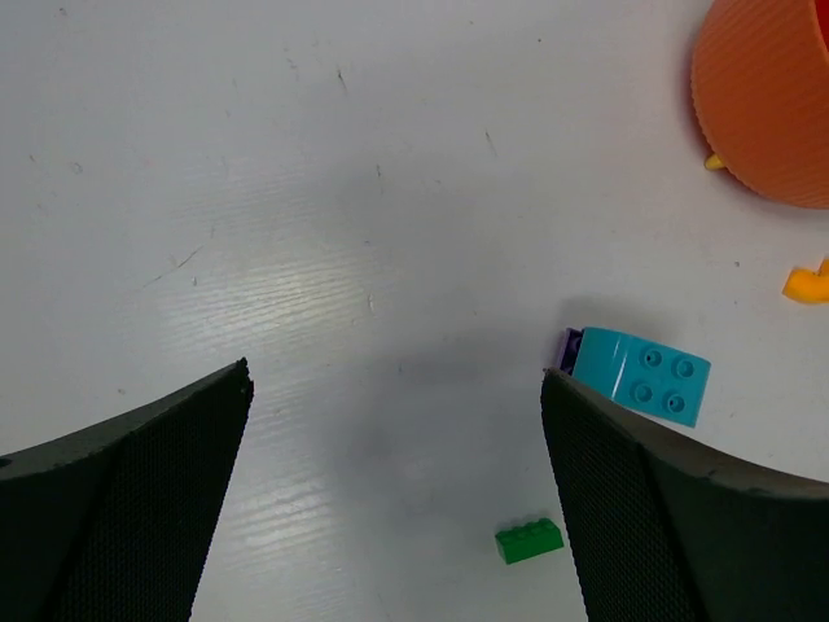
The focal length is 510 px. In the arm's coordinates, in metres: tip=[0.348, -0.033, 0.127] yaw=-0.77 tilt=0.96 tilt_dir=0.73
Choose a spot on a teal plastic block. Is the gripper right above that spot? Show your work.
Teal plastic block: at (654, 379)
Going straight down, the gripper lands at: (380, 365)
Offset right in the image ≈ 0.123 m
Offset up in the image ≈ -0.005 m
Image right, in the arm's axes = (cos(yaw), sin(yaw)) = (cos(-0.77), sin(-0.77)) = (0.718, -0.696)
Image up, in the arm's axes = (-sin(yaw), cos(yaw)) = (0.696, 0.718)
Move = offset right × image right + offset up × image up = 0.123 × (0.718, -0.696) + (-0.005) × (0.696, 0.718) = (0.085, -0.089) m
Goal = tip + move = (0.348, -0.033) + (0.085, -0.089) = (0.433, -0.122) m
Length of the move = √(0.085² + (-0.089)²) = 0.123 m
Lined up (within 0.02 m)? 0.123 ≥ 0.02, so no
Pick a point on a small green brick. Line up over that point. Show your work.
Small green brick: at (536, 538)
Going straight down, the gripper lands at: (380, 365)
Offset right in the image ≈ 0.082 m
Offset up in the image ≈ -0.089 m
Image right, in the arm's axes = (cos(yaw), sin(yaw)) = (cos(-0.77), sin(-0.77)) = (0.718, -0.696)
Image up, in the arm's axes = (-sin(yaw), cos(yaw)) = (0.696, 0.718)
Move = offset right × image right + offset up × image up = 0.082 × (0.718, -0.696) + (-0.089) × (0.696, 0.718) = (-0.003, -0.121) m
Goal = tip + move = (0.348, -0.033) + (-0.003, -0.121) = (0.345, -0.154) m
Length of the move = √((-0.003)² + (-0.121)²) = 0.121 m
Lined up before moving (within 0.02 m)? 0.121 ≥ 0.02, so no
